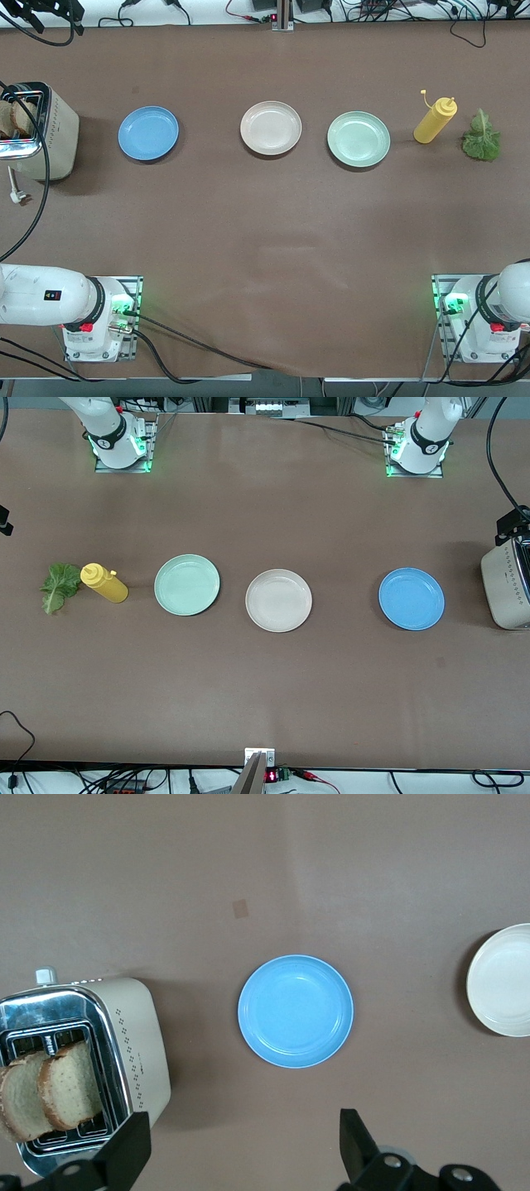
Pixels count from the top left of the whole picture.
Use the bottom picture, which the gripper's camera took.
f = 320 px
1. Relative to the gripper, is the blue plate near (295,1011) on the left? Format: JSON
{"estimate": false}
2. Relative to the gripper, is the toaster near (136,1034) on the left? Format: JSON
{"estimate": true}
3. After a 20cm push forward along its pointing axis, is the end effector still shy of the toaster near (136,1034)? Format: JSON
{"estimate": true}
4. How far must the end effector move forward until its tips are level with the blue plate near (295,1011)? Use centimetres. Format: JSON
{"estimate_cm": 40.7}
